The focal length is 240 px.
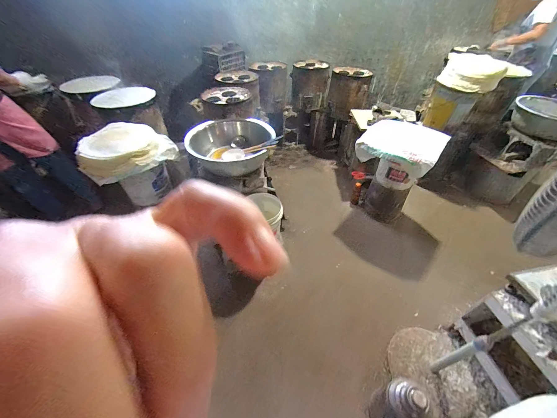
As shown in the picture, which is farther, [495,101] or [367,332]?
[495,101]

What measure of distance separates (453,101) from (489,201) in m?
0.81

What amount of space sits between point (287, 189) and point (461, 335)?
1.45 metres

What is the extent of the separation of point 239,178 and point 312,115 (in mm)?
1357

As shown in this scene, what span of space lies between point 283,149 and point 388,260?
1513 millimetres

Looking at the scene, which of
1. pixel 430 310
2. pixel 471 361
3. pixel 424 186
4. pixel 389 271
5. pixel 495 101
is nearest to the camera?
pixel 471 361

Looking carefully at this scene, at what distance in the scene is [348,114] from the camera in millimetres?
2055

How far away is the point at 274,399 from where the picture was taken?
3.652 ft

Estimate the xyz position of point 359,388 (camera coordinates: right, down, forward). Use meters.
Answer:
(0.385, 0.851, 1.115)

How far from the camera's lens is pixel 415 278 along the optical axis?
1.48 metres

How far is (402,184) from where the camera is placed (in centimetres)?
154.5

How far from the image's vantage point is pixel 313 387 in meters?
1.15

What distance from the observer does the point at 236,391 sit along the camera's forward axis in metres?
1.10

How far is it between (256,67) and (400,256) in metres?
1.96

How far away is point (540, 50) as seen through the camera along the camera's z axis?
1.76 metres

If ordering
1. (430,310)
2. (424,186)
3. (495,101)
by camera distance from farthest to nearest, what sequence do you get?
(424,186)
(495,101)
(430,310)

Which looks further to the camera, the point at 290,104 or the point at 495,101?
the point at 290,104

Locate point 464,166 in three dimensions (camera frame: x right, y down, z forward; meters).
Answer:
(1.513, -0.347, 1.913)

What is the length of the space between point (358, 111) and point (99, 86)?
191.3 cm

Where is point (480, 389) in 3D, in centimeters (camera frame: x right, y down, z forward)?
(93.1, 83.3, 108.2)

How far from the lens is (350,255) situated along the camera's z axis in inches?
63.63

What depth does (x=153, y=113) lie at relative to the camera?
1.57m

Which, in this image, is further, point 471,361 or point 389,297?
point 389,297
